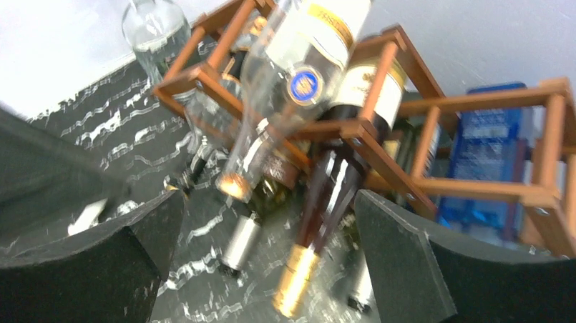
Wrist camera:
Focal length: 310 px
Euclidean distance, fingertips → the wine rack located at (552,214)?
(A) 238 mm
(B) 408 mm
(A)
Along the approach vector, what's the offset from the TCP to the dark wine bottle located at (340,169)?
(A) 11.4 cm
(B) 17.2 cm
(A)
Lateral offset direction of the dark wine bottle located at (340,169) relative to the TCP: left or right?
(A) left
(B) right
(B)
